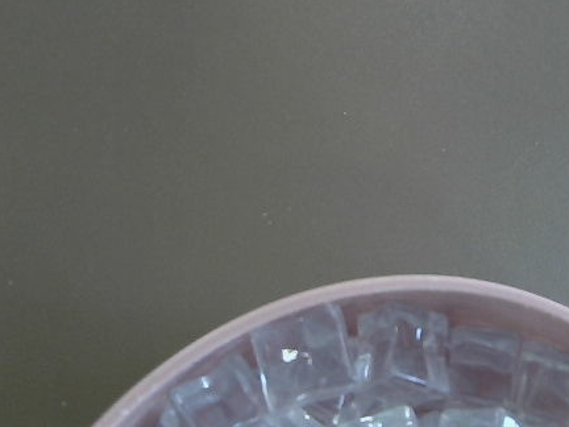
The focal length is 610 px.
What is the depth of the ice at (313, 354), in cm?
16.9
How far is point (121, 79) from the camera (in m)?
0.24
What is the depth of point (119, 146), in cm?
23.6
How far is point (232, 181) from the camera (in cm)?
24.2
